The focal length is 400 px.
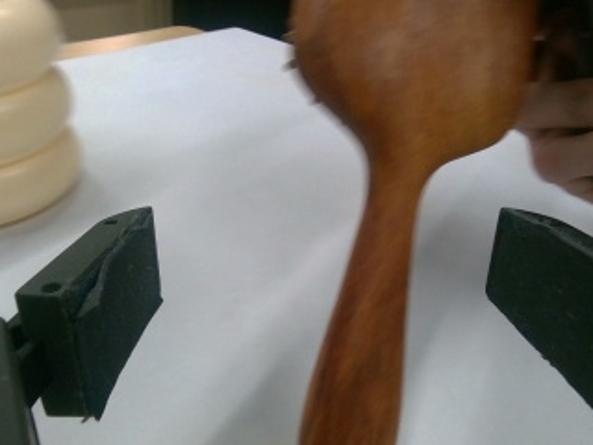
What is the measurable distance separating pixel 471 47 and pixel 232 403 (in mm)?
140

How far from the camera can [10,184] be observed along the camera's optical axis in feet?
0.610

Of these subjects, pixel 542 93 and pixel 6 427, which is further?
pixel 542 93

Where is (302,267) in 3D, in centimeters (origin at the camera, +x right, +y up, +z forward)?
(0.3, -2.4, 21.1)

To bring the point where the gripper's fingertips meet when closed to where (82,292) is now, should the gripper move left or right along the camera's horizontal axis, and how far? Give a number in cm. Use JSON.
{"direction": "left", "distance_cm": 4.3}

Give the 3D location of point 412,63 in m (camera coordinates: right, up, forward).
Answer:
(0.030, 0.041, 0.106)

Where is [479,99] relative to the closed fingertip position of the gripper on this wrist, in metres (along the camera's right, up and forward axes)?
(0.045, 0.037, 0.002)

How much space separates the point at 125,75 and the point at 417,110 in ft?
1.162

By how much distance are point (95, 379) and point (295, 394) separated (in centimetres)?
9.9

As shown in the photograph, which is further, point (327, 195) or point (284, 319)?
point (327, 195)

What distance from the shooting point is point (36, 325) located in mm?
65

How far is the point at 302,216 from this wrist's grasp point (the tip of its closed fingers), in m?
0.134

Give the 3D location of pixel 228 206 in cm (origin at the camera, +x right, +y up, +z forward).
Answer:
(-4.1, 1.0, 24.2)

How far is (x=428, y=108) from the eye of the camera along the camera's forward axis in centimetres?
10.9

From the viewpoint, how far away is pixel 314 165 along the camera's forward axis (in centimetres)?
29.7

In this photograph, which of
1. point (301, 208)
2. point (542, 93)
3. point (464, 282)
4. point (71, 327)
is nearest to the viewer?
point (71, 327)

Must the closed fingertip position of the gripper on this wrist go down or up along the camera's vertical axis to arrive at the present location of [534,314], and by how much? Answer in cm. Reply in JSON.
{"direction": "down", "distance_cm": 1.8}

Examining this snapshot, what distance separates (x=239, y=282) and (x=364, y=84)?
0.120m

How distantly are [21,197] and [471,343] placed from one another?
22.7 centimetres

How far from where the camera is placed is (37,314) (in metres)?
0.064

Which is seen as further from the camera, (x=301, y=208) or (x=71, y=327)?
(x=301, y=208)

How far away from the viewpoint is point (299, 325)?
18.1cm

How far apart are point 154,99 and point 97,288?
1.018 ft

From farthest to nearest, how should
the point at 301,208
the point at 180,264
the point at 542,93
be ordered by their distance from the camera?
the point at 301,208 > the point at 180,264 > the point at 542,93

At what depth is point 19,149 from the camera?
0.182 m

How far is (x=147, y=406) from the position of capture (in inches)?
5.57

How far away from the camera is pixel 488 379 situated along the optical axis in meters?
0.176
